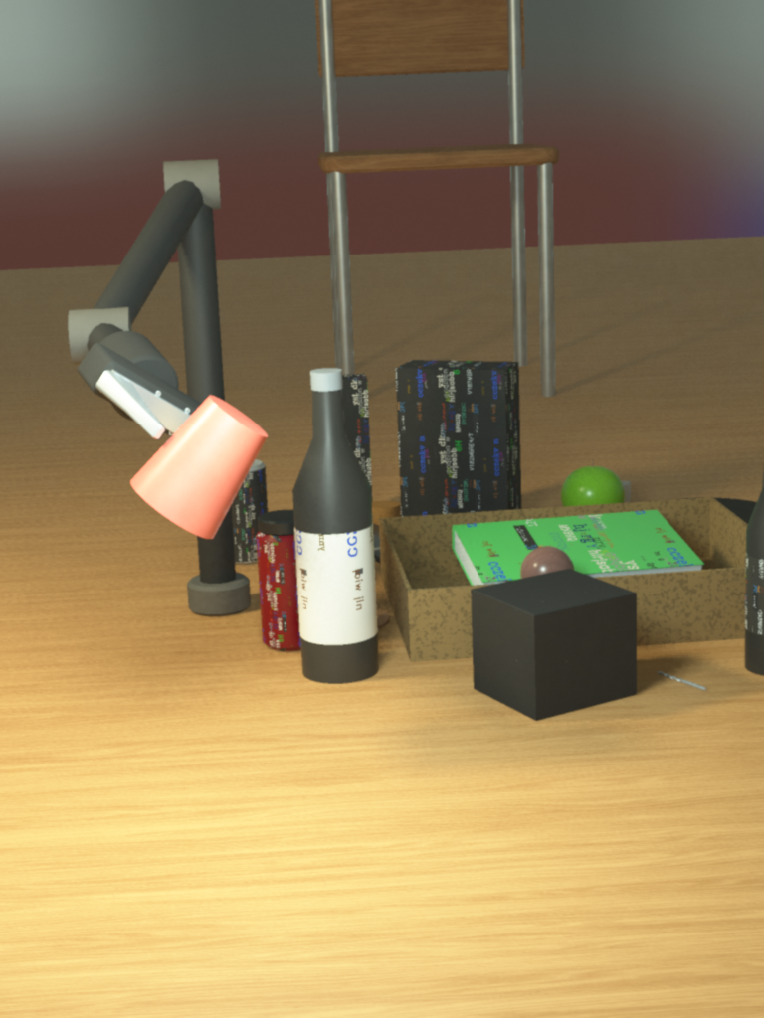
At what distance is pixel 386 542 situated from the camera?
1819 millimetres

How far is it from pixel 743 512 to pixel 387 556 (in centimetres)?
55.2

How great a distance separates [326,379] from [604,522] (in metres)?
0.462

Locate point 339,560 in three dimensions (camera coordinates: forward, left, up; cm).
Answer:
(154.5, 4.0, -4.9)

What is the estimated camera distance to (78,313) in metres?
1.584

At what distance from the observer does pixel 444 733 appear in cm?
143.9

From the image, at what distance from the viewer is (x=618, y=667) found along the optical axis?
1.494m

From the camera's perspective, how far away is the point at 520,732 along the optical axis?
1434 mm

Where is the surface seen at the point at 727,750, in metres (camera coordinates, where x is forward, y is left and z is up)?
(1.377, -0.293, -0.205)

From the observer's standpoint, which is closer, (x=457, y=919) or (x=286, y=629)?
(x=457, y=919)

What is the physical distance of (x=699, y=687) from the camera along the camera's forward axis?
1.518 m

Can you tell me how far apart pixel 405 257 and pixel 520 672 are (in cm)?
470.7

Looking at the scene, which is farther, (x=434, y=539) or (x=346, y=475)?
(x=434, y=539)

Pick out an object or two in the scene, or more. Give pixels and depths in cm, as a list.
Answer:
- cup [201,467]: 133.1 cm

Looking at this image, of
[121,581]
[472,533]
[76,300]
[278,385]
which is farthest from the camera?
[76,300]

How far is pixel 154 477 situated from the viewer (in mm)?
1338

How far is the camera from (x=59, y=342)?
410.8 cm

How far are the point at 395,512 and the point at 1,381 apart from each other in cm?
163.0
